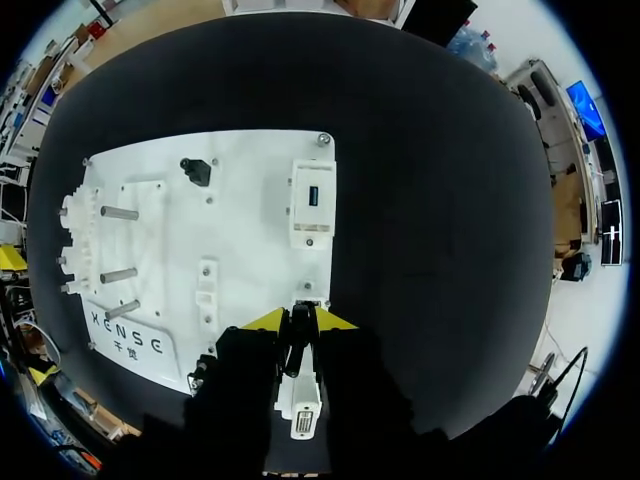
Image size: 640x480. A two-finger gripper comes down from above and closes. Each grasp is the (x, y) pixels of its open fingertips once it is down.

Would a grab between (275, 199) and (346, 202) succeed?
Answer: Yes

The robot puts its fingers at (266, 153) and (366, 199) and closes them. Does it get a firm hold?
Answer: Yes

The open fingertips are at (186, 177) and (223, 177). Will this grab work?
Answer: Yes

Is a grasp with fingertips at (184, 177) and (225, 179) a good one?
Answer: Yes

